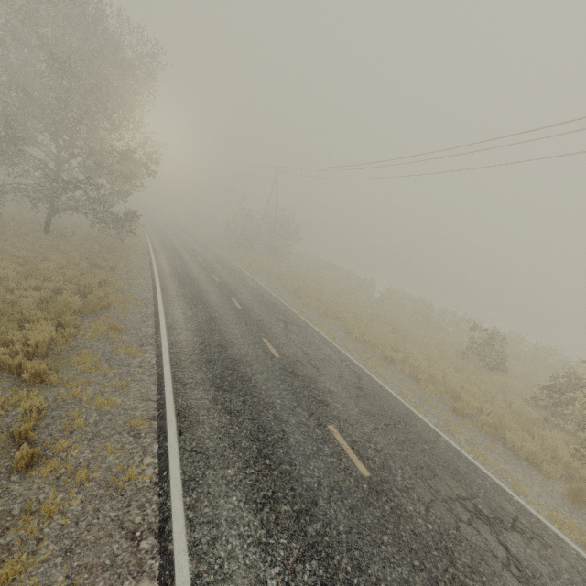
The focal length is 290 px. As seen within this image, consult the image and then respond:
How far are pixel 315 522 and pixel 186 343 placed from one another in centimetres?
658

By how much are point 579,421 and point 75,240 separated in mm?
27053

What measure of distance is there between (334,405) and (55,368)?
23.5 ft

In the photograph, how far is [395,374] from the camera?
40.4 feet

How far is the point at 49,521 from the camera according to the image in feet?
13.3

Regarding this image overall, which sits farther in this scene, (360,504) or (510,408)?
(510,408)

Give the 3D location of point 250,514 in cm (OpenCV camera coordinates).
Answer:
(-68, 351, 465)

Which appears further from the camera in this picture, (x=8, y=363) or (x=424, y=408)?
(x=424, y=408)

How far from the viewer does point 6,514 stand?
13.1 ft

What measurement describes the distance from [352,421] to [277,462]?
271 centimetres

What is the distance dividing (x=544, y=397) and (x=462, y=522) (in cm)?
963

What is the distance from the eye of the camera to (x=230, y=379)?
323 inches

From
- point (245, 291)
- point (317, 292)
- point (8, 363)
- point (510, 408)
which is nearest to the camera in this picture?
point (8, 363)

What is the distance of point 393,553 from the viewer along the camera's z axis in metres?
4.57

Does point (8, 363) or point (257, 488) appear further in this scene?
point (8, 363)

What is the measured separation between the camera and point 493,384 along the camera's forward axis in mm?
13547

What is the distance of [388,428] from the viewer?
7.85 meters

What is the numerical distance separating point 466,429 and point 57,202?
2778cm

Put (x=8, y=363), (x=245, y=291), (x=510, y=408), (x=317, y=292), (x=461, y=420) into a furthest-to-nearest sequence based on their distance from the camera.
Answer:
(x=317, y=292), (x=245, y=291), (x=510, y=408), (x=461, y=420), (x=8, y=363)

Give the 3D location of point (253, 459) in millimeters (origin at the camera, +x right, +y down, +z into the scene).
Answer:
(-776, 3237, 5707)

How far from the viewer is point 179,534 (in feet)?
13.7
